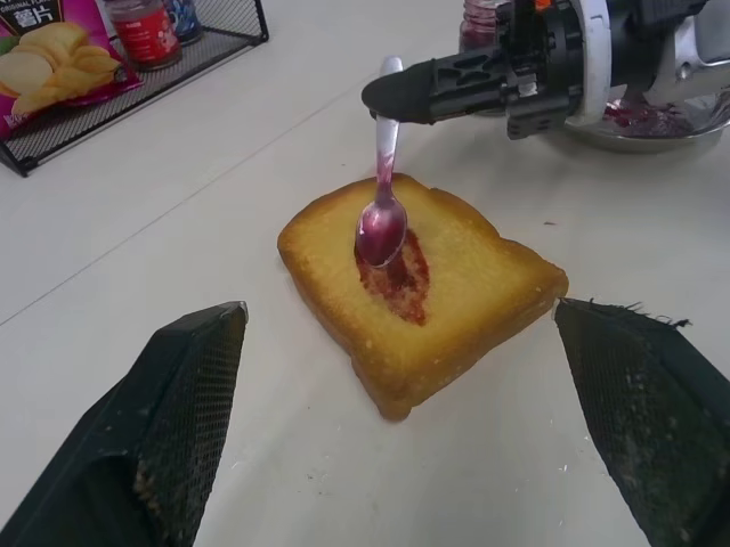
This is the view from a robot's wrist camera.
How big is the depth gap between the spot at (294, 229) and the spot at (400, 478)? 7.8 cm.
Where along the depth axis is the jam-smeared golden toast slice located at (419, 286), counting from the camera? 21.9 cm, roughly.
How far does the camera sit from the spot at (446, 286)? 21.7 cm or so.
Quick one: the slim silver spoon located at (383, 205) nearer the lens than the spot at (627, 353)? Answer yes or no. No
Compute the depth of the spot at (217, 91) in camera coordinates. 44.2 cm, roughly.
